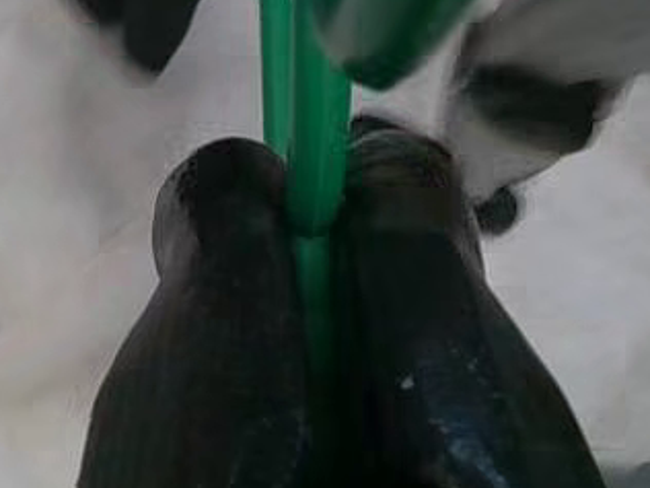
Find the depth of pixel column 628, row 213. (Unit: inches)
roughly 36.2 inches
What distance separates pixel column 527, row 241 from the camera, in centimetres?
roughly 88.8 centimetres
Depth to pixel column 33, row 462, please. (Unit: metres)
roughly 0.757 metres
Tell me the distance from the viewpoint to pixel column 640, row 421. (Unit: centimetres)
roughly 90.2 centimetres
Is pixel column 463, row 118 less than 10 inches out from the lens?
no
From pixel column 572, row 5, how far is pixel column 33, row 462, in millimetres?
roughly 617 millimetres
